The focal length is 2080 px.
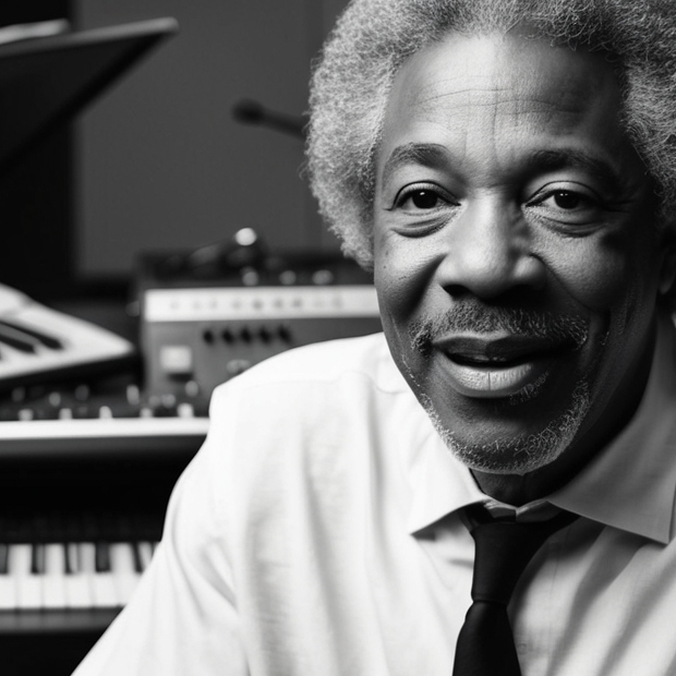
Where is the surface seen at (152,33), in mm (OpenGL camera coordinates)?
(-244, 401, -2810)

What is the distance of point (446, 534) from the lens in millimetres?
1626

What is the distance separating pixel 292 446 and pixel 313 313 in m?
1.00

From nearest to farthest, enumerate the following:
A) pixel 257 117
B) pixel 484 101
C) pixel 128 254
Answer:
pixel 484 101, pixel 257 117, pixel 128 254

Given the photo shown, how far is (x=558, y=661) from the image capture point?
1.56 meters

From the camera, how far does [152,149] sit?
606cm

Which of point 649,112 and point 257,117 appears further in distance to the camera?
point 257,117

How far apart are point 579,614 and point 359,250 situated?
367 millimetres

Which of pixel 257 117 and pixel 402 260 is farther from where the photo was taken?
pixel 257 117

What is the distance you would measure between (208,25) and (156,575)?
14.8 ft

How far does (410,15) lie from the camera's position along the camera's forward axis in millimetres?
1567

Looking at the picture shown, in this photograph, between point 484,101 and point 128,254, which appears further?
point 128,254

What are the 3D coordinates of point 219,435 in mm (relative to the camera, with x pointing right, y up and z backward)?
(-96, -80, -1710)

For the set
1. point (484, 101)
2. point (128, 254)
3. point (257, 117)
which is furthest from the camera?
point (128, 254)

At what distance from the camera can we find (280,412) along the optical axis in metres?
1.70

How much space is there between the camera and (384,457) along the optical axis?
1675 mm

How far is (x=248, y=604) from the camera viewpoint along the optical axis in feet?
5.38

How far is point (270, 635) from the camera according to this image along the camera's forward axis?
1645mm

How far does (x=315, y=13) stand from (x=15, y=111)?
3.22 m

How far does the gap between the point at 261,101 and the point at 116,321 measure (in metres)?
1.96

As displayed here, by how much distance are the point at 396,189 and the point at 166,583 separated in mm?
384

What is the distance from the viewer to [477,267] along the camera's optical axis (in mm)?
1478

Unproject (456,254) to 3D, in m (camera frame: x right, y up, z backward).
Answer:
(0.08, 0.06, -1.49)
